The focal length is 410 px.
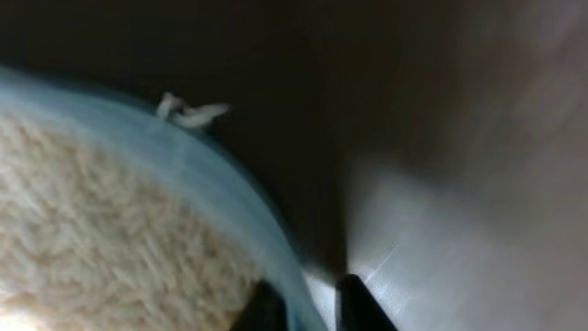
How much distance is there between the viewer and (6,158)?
9.2 cm

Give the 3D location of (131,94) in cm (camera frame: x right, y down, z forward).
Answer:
(-3.3, -1.5, 8.4)

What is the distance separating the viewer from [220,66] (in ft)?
0.27

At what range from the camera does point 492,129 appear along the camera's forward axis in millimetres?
87

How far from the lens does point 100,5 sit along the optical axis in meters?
0.08

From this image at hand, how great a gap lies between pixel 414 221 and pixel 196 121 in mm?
54

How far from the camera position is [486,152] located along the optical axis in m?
0.09

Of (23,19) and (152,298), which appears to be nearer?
(23,19)

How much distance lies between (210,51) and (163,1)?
0.040 feet

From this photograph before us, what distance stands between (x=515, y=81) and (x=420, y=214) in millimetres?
35

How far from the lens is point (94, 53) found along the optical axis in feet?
0.26

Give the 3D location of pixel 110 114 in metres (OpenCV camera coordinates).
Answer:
(-0.038, -0.011, 0.086)

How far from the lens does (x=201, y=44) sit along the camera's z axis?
8.0cm

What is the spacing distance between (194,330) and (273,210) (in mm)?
38

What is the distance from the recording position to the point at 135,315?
10.4 cm

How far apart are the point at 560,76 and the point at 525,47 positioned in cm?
1.1

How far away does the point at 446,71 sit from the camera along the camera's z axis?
0.08 m

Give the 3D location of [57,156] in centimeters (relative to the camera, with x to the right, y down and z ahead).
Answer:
(-5.1, -0.2, 9.1)
